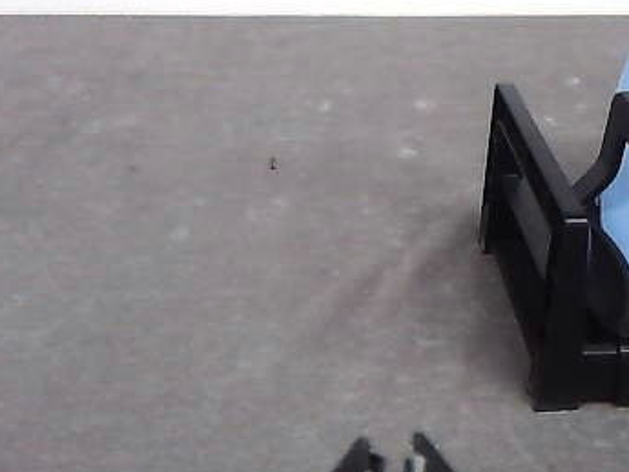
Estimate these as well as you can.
From the camera's viewpoint, the closer of point (x=504, y=259) and point (x=372, y=62) is point (x=504, y=259).
The photo places point (x=10, y=148) at a depth of 19.7 inches.
In this image, the depth of point (x=179, y=190) is roughly 17.7 inches.
When point (x=310, y=217) and point (x=124, y=143) are compared by distance to the camera, the closer is point (x=310, y=217).
The camera's distance to point (x=294, y=152) comes out to 19.2 inches.
